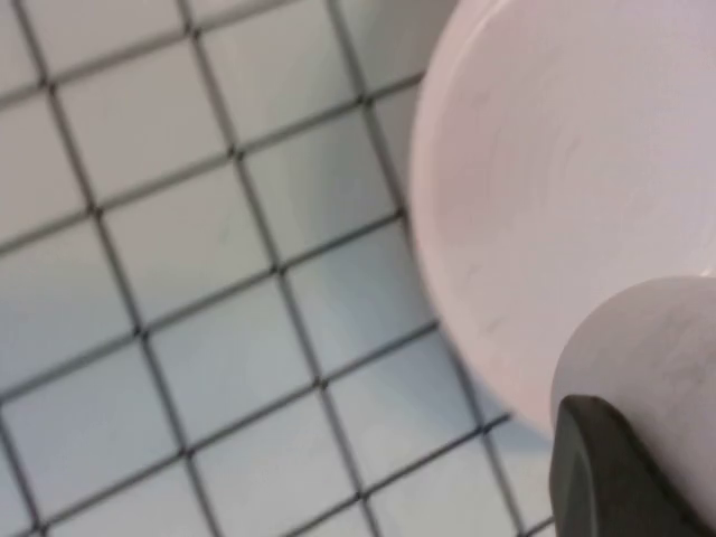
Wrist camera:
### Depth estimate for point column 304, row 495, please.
10.2 inches or so.

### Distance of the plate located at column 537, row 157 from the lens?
10.8 inches.

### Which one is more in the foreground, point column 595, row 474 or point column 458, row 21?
Point column 595, row 474 is closest.

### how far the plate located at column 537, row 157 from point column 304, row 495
~6.3 inches

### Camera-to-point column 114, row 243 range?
Maybe 10.1 inches.

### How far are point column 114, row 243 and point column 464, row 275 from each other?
Looks like 5.3 inches.

